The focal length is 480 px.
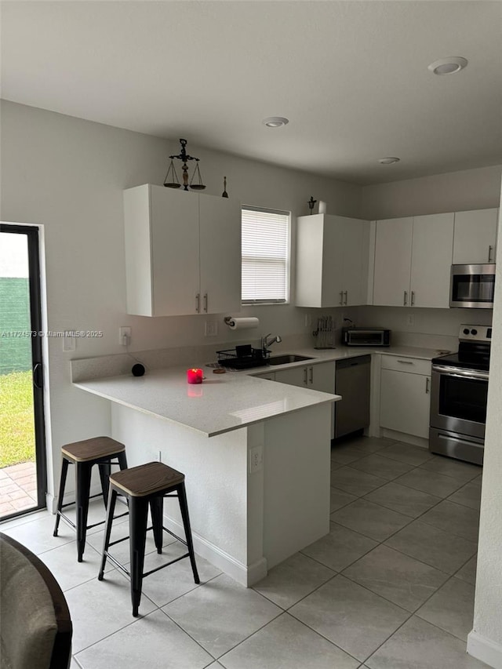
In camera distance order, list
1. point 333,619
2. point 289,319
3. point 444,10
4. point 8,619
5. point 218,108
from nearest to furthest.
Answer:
point 8,619, point 444,10, point 333,619, point 218,108, point 289,319

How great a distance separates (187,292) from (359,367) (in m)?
2.02

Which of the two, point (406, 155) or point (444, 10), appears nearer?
point (444, 10)

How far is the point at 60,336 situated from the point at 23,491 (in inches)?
43.9

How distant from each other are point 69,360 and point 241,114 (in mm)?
1990

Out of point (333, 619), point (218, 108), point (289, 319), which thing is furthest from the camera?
point (289, 319)

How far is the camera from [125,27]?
6.61 ft

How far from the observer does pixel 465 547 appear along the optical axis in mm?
2863

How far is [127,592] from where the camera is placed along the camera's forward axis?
2.45 meters

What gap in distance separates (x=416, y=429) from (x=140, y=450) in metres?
2.70

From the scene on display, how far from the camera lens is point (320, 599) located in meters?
2.39

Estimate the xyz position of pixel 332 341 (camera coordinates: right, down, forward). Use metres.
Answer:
(0.87, 0.08, 5.09)

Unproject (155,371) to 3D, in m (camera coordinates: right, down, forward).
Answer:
(-0.73, 0.28, 3.67)

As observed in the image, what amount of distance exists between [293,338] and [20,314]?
8.50ft

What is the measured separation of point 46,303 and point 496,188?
13.1ft

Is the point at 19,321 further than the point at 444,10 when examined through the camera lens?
Yes

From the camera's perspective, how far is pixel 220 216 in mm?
3631

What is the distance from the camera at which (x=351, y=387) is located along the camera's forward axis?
15.1 ft

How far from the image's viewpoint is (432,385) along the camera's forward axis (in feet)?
14.3

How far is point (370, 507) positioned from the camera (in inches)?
132

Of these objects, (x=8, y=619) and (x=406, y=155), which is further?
(x=406, y=155)

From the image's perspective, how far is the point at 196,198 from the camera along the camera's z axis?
3463mm

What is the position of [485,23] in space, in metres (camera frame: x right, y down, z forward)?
(0.97, -1.28, 1.97)
